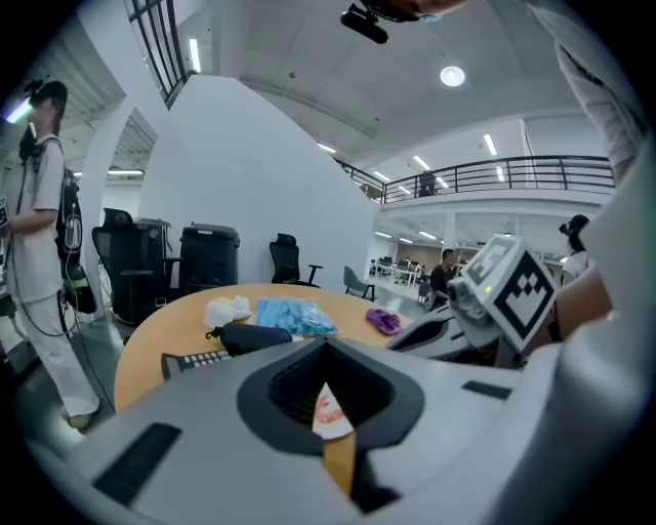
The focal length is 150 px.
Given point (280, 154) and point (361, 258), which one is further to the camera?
point (361, 258)

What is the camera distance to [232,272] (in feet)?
4.660

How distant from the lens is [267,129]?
1.758m

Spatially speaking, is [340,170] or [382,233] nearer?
[340,170]

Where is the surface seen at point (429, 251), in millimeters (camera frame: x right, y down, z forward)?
(3703, -367, 4970)

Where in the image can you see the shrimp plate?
[326,409]

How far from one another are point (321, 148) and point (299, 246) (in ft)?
5.764

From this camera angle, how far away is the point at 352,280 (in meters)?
2.046

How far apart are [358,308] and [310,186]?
2.195 m

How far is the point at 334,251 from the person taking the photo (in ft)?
9.271

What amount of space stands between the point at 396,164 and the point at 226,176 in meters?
5.006

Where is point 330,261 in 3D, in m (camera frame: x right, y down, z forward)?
(0.062, 0.002, 2.806)

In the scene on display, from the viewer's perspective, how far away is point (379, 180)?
185.77 inches

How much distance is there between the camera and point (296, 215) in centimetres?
228.5

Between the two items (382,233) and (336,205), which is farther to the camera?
(382,233)

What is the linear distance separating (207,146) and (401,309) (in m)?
4.328

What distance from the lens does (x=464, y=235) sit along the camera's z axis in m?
3.406

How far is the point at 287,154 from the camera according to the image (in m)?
2.013
